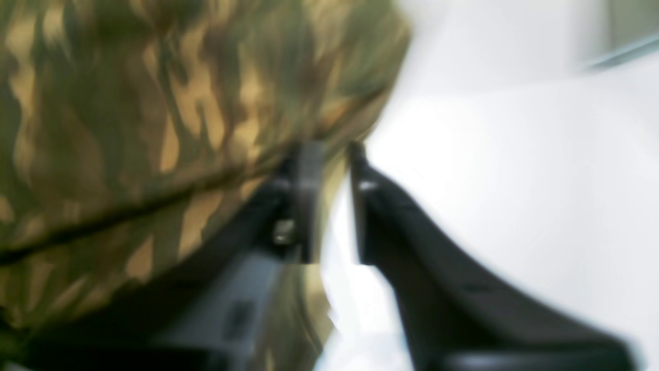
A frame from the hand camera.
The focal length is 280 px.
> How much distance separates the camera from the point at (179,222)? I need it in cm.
About 16.3 centimetres.
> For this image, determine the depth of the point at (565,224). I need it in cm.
The depth is 25.0 centimetres.
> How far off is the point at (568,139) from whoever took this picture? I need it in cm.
Somewhere near 25.1 centimetres.
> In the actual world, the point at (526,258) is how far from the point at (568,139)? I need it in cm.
They're about 11.4 centimetres apart.
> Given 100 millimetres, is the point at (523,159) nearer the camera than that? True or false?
False.
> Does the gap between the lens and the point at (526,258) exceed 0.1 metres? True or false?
True.
